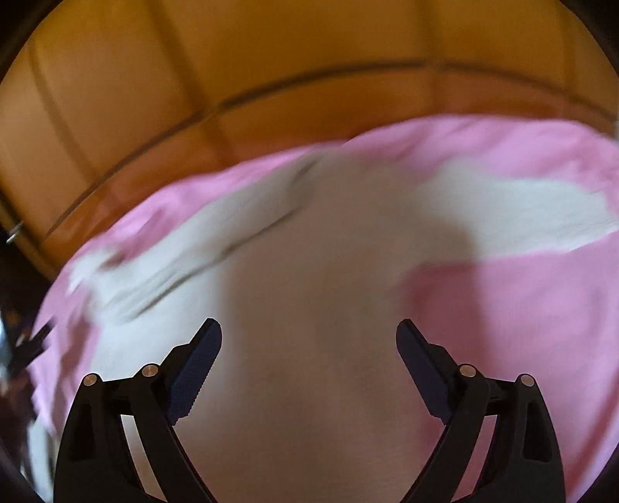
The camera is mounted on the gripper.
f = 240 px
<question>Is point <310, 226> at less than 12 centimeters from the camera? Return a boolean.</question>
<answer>false</answer>
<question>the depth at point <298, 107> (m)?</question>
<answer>0.353</answer>
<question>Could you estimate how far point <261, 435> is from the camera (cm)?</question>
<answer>14.5</answer>
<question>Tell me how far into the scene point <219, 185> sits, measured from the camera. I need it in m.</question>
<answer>0.408</answer>
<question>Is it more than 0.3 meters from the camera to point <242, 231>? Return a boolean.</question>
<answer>false</answer>
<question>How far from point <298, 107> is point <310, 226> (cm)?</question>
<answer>26.1</answer>
